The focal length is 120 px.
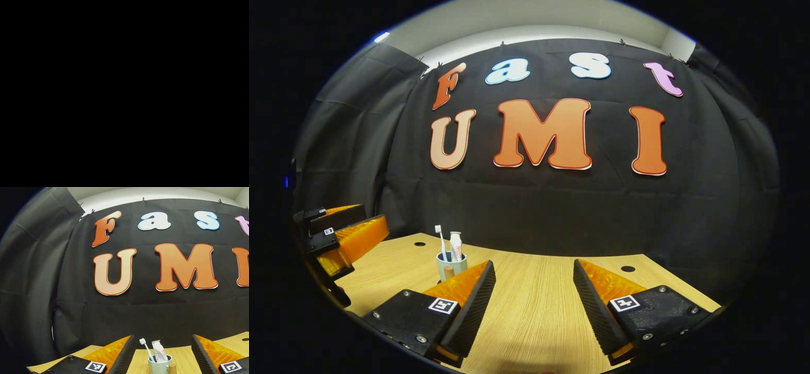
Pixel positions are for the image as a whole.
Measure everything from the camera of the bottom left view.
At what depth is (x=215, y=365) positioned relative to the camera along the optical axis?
0.048m

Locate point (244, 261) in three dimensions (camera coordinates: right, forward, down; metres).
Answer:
(0.802, 0.472, -0.190)

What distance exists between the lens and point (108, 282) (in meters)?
0.719

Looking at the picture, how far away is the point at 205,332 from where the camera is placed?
19.24 inches

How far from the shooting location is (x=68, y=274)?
2.712 feet

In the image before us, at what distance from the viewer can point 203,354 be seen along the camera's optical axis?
0.228ft

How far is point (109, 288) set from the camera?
71.1 centimetres

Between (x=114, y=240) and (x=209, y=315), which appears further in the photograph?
(x=114, y=240)

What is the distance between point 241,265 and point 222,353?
830 mm

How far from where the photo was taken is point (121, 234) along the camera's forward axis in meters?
0.781

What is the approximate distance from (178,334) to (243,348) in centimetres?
41.4

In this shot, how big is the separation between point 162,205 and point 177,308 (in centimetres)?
93.4

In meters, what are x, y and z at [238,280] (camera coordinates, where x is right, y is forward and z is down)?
(0.709, 0.471, -0.023)

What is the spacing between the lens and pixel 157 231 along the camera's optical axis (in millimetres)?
703

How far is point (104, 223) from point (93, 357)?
39.44 inches

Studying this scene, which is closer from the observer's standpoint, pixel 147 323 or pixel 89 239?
pixel 147 323

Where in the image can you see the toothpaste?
(160, 351)
